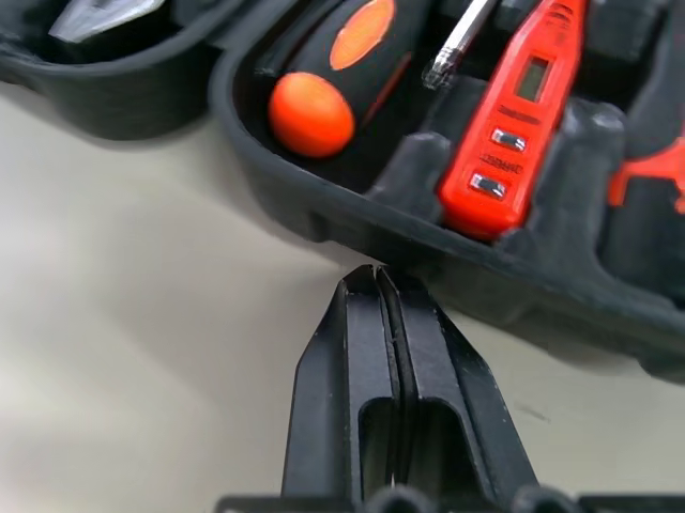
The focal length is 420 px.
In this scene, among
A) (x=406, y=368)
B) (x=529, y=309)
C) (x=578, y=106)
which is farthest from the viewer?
(x=578, y=106)

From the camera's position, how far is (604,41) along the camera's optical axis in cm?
11.4

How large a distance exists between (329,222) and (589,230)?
0.05 metres

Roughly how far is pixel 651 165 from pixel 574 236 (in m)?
0.03

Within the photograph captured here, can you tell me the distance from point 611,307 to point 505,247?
21 millimetres

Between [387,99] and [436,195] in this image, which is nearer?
[436,195]

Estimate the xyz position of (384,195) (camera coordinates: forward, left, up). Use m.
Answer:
(0.090, -0.009, 0.013)

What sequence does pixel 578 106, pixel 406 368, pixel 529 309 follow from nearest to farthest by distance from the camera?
pixel 406 368
pixel 529 309
pixel 578 106

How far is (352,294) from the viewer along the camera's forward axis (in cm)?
7.4

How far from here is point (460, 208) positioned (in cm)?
9.0

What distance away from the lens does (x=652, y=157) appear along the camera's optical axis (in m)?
0.10

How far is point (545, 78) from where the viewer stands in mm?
105

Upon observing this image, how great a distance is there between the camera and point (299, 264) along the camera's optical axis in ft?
0.35

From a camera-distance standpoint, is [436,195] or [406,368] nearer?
[406,368]

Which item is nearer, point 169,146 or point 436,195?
point 436,195

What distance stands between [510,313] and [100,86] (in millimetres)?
105

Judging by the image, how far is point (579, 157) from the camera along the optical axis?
96 millimetres

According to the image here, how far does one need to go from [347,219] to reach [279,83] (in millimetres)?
41

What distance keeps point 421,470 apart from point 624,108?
0.11 m

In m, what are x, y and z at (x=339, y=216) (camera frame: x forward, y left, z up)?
(0.086, 0.000, 0.008)

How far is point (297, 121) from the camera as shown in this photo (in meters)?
0.10

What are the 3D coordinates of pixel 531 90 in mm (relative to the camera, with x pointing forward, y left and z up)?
(103, -47, 41)

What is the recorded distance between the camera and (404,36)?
4.28 inches
